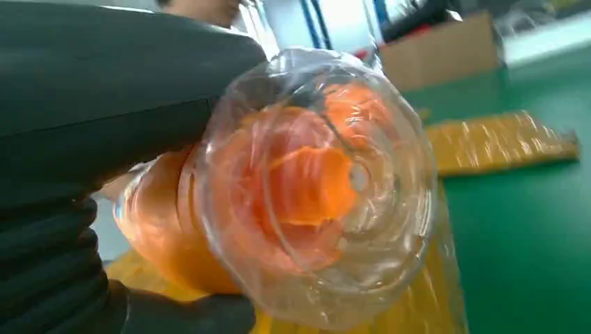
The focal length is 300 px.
(1) What's the camera depth reading for the spot at pixel 442,275?
A) 15.8 cm
B) 32.8 cm
Solution: A) 15.8 cm
(2) Distance of the spot at pixel 434,32 from the lens?
A) 58.4 cm
B) 95.4 cm
C) 155.9 cm
Solution: A) 58.4 cm
(3) Tell which is farther away: the spot at pixel 457,312 or the spot at pixel 541,50.
A) the spot at pixel 541,50
B) the spot at pixel 457,312
Solution: A) the spot at pixel 541,50
